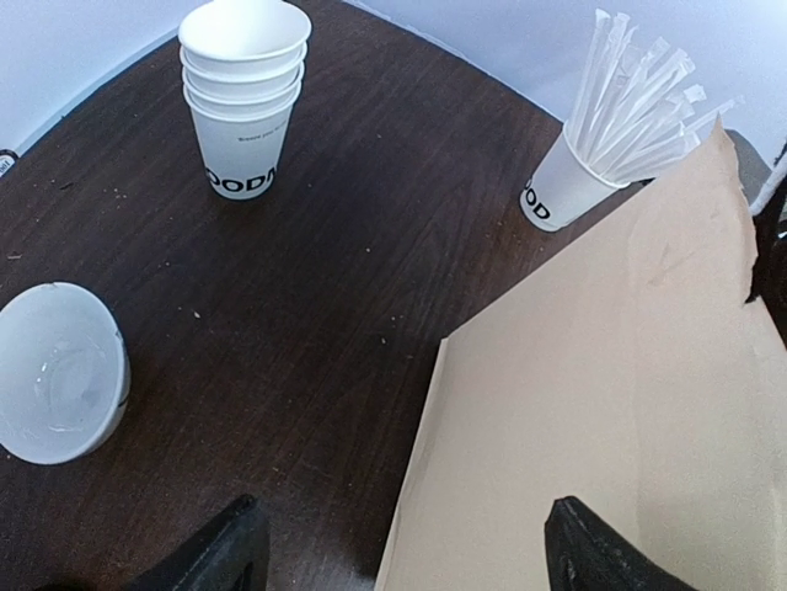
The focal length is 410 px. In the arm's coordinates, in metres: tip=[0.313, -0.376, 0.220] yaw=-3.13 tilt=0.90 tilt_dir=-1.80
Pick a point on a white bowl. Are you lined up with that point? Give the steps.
White bowl: at (64, 360)
Going straight down, the gripper lands at: (325, 500)
Offset right in the image: about -0.206 m
Offset up in the image: about 0.071 m
Image right, in the arm's axes = (cos(yaw), sin(yaw)) = (cos(-3.13), sin(-3.13)) = (-1.000, -0.012)
Image up, in the arm's axes = (-sin(yaw), cos(yaw)) = (0.012, -1.000)
Move = offset right * image right + offset up * image up = -0.206 * (-1.000, -0.012) + 0.071 * (0.012, -1.000) = (0.207, -0.069) m
Target = tip + move = (0.313, -0.376) + (0.207, -0.069) = (0.520, -0.445) m
Distance to move = sqrt(0.207^2 + (-0.069)^2) = 0.218 m
Lined up (within 0.02 m)? 0.218 >= 0.02, so no
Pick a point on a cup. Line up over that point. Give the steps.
Cup: at (563, 190)
Going straight down, the gripper lands at: (325, 500)
Offset right in the image: about 0.202 m
Offset up in the image: about 0.279 m
Image right, in the arm's axes = (cos(yaw), sin(yaw)) = (cos(-3.13), sin(-3.13)) = (-1.000, -0.012)
Image up, in the arm's axes = (-sin(yaw), cos(yaw)) = (0.012, -1.000)
Move = offset right * image right + offset up * image up = 0.202 * (-1.000, -0.012) + 0.279 * (0.012, -1.000) = (-0.199, -0.281) m
Target = tip + move = (0.313, -0.376) + (-0.199, -0.281) = (0.114, -0.657) m
Distance to move = sqrt((-0.199)^2 + (-0.281)^2) = 0.344 m
Lined up before the move (within 0.02 m)? 0.344 >= 0.02, so no
